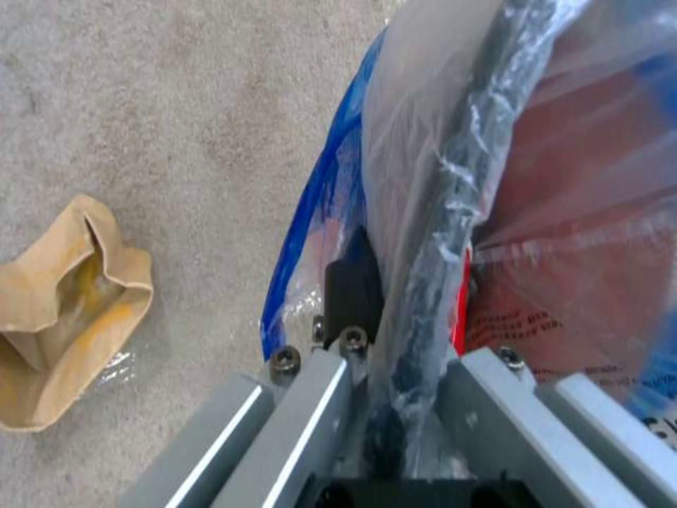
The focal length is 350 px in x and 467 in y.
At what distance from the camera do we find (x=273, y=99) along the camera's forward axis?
1.393 ft

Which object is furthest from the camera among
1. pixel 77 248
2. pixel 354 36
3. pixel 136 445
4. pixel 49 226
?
pixel 354 36

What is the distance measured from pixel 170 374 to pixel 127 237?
128mm

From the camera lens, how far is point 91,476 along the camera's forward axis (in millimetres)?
386

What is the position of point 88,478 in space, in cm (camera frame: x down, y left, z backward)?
(19.1, 28.2, -38.5)

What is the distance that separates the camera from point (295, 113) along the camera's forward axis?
43.4 cm

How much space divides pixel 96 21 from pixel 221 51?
12.6 centimetres

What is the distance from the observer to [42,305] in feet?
1.06

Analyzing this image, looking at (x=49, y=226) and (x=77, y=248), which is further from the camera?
(x=49, y=226)

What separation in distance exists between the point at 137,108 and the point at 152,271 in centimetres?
13.8

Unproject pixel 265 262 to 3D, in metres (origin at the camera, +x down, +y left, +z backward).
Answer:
(0.009, 0.090, -0.433)

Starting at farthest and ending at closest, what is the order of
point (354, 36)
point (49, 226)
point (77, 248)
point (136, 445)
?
point (354, 36)
point (136, 445)
point (49, 226)
point (77, 248)

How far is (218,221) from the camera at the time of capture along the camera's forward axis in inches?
16.23

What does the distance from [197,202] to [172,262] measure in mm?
59

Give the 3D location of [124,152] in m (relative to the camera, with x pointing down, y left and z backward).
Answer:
(-0.083, 0.235, -0.377)

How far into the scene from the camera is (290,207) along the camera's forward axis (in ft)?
1.44

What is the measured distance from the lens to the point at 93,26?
0.36 meters

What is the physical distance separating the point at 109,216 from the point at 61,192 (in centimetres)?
5.7

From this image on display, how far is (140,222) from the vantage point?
15.19 inches

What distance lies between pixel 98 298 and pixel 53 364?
64 millimetres

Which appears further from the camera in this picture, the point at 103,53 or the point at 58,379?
the point at 103,53

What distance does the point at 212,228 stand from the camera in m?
0.41

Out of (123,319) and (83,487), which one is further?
(83,487)
